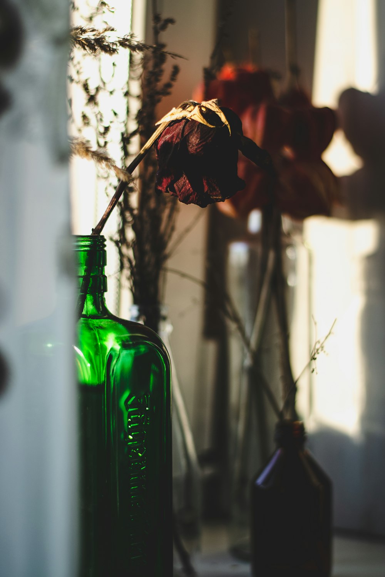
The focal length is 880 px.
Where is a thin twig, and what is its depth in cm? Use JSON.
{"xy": [242, 333], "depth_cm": 62.9}
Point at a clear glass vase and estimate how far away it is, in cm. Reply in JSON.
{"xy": [243, 377], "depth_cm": 67.0}
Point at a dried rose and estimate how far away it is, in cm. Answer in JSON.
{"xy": [202, 154], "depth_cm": 43.1}
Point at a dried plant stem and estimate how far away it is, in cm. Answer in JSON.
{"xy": [283, 318], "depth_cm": 62.9}
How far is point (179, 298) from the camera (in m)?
0.738
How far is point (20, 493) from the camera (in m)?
0.416
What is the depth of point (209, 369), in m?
0.763
